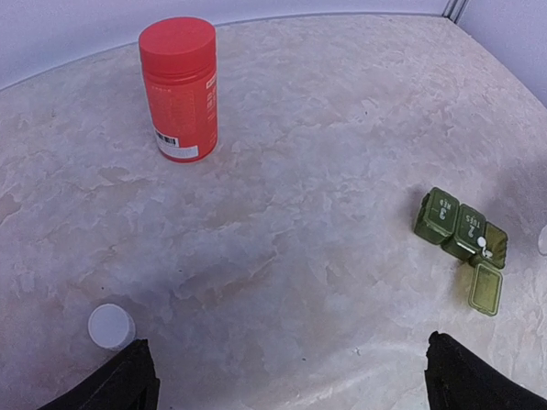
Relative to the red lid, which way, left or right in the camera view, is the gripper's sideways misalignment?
right

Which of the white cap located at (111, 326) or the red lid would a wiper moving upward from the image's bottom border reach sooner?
the white cap

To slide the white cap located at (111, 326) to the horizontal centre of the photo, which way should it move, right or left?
right

